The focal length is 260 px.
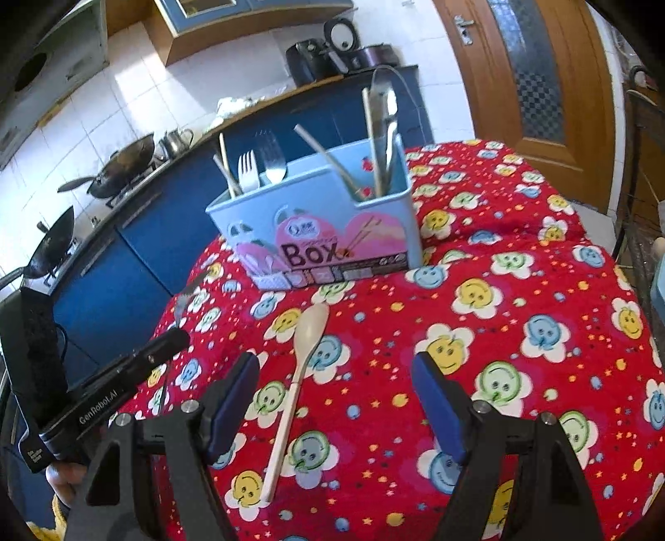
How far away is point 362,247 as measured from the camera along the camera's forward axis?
214 mm

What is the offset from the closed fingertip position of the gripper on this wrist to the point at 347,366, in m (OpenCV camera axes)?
(0.008, 0.018, 0.044)

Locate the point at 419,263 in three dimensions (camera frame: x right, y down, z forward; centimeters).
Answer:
(8.0, -2.4, 22.6)

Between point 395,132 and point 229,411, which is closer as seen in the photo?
point 229,411

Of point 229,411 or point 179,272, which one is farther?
point 179,272

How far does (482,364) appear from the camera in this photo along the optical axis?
0.134 m

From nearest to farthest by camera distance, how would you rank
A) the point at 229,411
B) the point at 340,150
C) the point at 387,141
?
the point at 229,411 < the point at 387,141 < the point at 340,150

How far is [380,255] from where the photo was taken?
21.7 centimetres

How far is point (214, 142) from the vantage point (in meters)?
0.615

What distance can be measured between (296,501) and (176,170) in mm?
784

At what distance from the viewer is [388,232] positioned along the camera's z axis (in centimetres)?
20.0

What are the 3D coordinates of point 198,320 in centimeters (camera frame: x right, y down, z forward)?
(-17.1, 4.0, 29.1)

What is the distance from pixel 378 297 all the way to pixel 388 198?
0.079 m

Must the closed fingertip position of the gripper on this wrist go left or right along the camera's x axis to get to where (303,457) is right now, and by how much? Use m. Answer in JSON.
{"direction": "left", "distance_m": 0.020}

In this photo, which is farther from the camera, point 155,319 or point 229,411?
point 155,319

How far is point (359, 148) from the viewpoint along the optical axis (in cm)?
20.8

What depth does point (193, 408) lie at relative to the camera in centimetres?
7.1

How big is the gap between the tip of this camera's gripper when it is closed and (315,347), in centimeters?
6.4

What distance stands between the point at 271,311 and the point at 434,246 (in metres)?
0.182

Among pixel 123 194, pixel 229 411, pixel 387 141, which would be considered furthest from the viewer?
pixel 123 194

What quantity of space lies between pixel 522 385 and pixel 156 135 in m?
1.381

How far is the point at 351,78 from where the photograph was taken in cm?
81.4

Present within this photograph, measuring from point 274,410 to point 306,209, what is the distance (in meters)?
0.156

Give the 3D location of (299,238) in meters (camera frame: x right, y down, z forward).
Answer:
(-0.030, -0.044, 0.217)

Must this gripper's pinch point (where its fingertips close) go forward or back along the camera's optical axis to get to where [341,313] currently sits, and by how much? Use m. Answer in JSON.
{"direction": "forward", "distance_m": 0.079}

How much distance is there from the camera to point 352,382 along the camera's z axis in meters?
0.163

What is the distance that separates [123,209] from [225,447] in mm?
750
